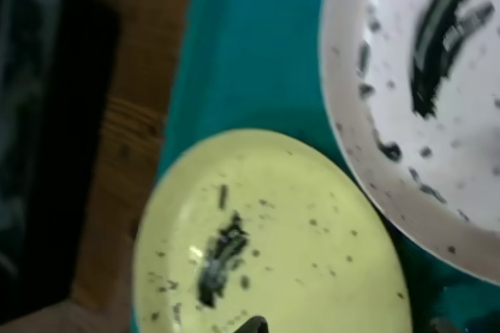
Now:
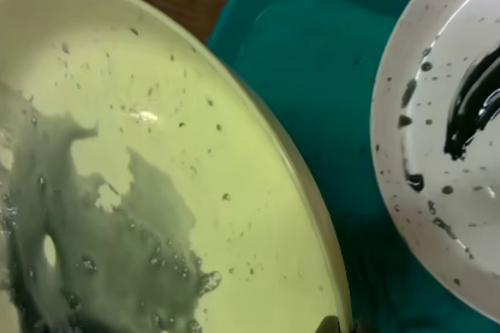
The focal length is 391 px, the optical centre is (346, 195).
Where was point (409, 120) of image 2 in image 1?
[370, 88]
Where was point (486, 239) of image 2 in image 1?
[477, 197]
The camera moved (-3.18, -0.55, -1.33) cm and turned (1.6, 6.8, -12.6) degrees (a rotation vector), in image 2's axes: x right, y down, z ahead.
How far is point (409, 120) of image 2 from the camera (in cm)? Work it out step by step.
Same point in image 1: (370, 88)
Lens distortion: small
Corrected for the turn = (370, 88) rotated by (-1.6, -6.8, 12.6) degrees = (345, 103)
Disparity in x = 345 − 409 = -64 px
Pixels from centre = 345 − 346 = -1 px
Depth = (focal length × move right − pixels from centre × move ahead) / disparity = (391 × (-3.18) − (-1) × (-1.33)) / (-64) = (-1243.38 − 1.33) / (-64) = -1244.71 / (-64) = 19.4 cm
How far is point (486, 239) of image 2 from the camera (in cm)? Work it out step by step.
Same point in image 1: (477, 197)
Lens distortion: small
Corrected for the turn = (477, 197) rotated by (-1.6, -6.8, 12.6) degrees = (423, 230)
Disparity in x = 423 − 486 = -63 px
Pixels from centre = 423 − 346 = 77 px
Depth = (focal length × move right − pixels from centre × move ahead) / disparity = (391 × (-3.18) − 77 × (-1.33)) / (-63) = (-1243.38 − (-102.41)) / (-63) = -1140.97 / (-63) = 18.1 cm
